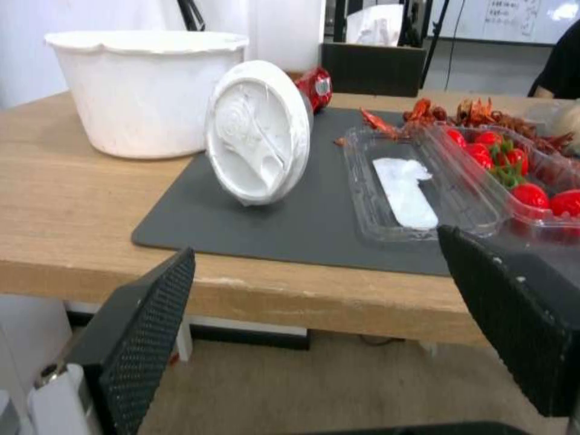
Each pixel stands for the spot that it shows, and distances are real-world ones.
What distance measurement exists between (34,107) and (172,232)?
0.44 m

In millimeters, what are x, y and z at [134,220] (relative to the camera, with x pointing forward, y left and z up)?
(252, 133, 0)

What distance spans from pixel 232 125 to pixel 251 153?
22 mm

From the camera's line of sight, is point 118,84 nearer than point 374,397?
Yes

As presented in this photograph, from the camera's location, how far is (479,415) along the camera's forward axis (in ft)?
3.08

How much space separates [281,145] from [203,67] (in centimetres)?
13.8

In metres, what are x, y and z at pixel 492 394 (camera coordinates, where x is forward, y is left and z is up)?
(0.985, -0.693, -0.445)

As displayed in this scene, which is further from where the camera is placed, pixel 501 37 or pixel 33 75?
pixel 501 37

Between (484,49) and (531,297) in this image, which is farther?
(484,49)

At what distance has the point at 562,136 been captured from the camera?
14.54 inches

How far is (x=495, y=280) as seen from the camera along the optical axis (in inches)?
3.27

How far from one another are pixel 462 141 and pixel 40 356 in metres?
1.28

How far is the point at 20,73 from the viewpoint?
2.653 feet

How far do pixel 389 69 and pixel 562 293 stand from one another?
64.5cm

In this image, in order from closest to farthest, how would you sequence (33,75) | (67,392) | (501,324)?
1. (67,392)
2. (501,324)
3. (33,75)

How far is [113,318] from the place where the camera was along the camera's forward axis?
7.7 cm

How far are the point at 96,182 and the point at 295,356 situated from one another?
895mm

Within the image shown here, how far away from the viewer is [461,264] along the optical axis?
100mm

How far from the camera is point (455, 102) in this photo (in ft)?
2.10

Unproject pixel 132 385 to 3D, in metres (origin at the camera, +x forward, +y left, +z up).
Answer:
(0.075, 0.040, -0.032)

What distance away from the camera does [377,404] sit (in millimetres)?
948

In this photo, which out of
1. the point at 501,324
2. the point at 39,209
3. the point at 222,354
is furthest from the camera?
the point at 222,354

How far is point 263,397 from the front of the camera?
3.115 ft
